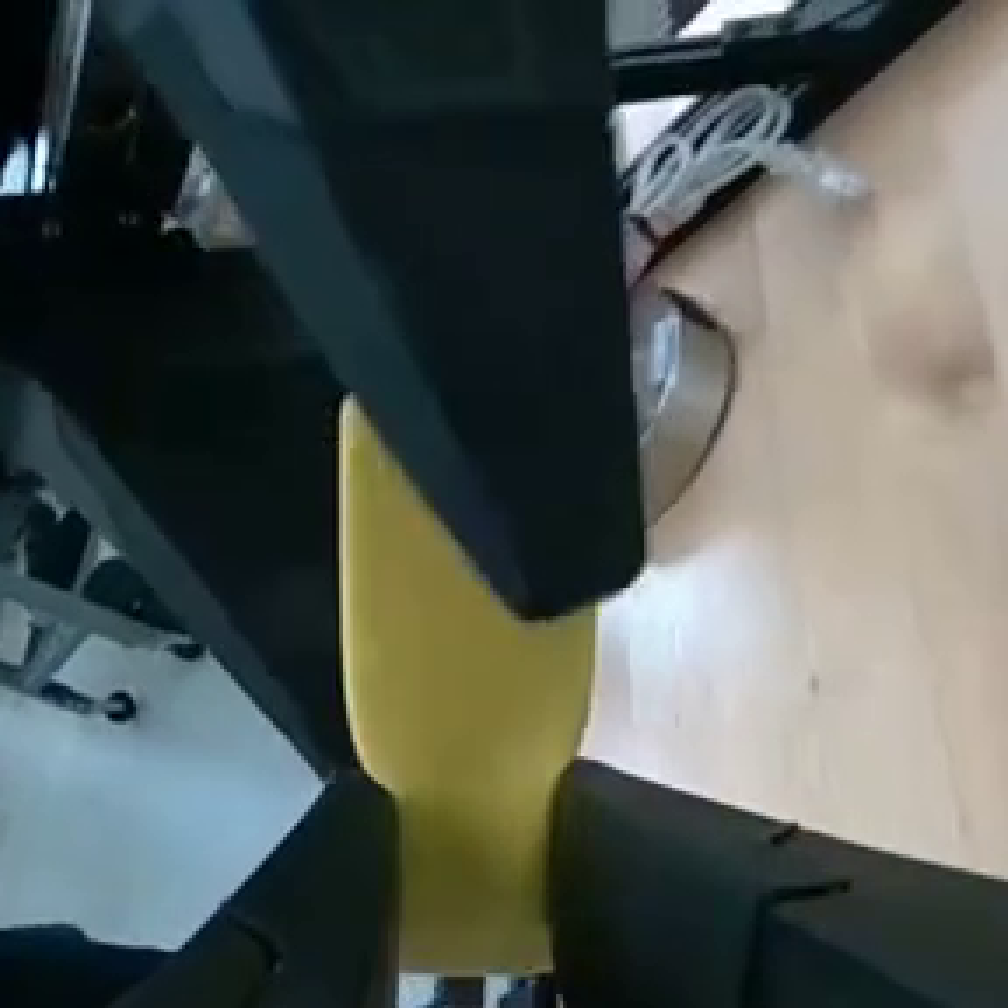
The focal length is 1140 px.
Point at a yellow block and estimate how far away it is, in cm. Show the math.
Pixel: (467, 677)
Edges: (348, 687), (590, 682)
Apparent size = √((590 − 348)² + (687 − 682)²) = 242 px
Physical size ≈ 2.0 cm
Depth = focal length × physical size ÷ apparent size = 1140 × 2.0 ÷ 242 = 9.4 cm
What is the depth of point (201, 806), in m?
3.256
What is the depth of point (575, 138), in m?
0.064
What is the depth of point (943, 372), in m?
0.419
